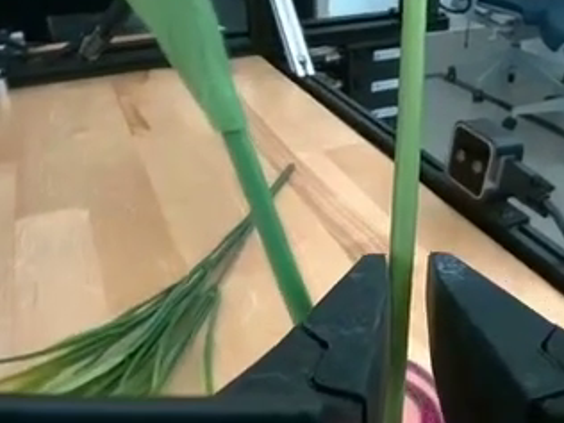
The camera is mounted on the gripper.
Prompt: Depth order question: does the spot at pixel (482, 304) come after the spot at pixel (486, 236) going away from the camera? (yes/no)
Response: No

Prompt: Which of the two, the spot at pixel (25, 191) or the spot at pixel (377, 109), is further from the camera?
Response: spot at pixel (377, 109)

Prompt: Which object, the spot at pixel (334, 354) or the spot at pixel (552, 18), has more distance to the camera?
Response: spot at pixel (552, 18)

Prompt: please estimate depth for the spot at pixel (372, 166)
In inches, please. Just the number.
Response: 18

